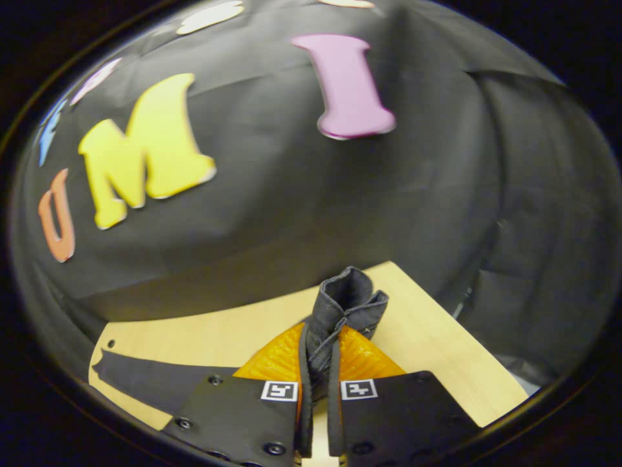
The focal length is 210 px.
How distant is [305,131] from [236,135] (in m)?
0.13

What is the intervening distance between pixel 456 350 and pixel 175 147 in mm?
601

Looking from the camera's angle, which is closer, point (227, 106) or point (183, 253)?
point (227, 106)

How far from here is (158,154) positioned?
324mm

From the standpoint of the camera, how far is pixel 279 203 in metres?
0.41

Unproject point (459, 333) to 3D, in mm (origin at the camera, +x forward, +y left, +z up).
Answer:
(187, -191, -145)

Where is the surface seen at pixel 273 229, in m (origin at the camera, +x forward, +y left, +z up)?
(0.431, 0.079, 0.010)

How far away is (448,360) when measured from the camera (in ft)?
0.52

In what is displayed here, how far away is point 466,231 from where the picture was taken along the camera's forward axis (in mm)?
466

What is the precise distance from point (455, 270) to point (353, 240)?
0.36m

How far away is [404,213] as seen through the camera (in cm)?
45.7

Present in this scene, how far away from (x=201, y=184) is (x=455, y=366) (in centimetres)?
52.6

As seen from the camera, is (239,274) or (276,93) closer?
(276,93)

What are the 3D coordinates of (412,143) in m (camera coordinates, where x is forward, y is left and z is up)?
(0.386, -0.224, 0.229)

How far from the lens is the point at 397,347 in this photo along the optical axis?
0.21 meters

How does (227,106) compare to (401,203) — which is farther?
(401,203)

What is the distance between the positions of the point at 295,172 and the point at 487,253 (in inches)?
25.60

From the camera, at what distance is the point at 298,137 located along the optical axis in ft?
1.18

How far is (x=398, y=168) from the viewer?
16.13 inches

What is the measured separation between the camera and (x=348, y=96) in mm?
331

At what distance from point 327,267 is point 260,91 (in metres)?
0.47
